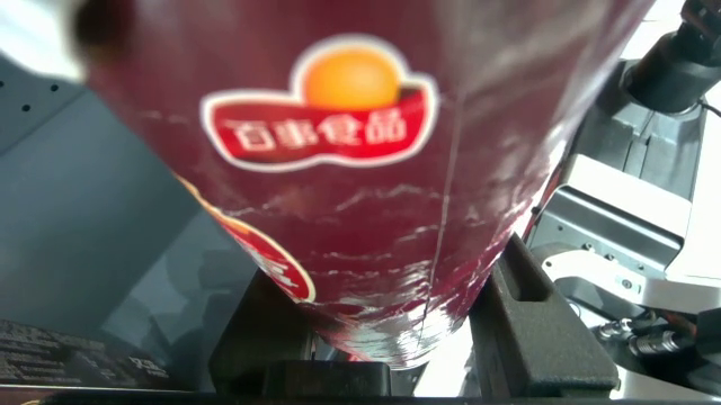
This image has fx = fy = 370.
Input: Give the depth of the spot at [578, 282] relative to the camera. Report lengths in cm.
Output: I'd estimate 38.0 centimetres.
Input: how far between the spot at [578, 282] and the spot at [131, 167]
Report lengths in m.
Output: Roughly 0.421 metres.
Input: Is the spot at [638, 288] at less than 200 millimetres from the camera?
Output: No.
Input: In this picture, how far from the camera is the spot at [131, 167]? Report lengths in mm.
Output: Its depth is about 282 millimetres.
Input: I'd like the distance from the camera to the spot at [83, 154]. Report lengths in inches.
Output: 11.2 inches.
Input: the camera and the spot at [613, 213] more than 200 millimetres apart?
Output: Yes.
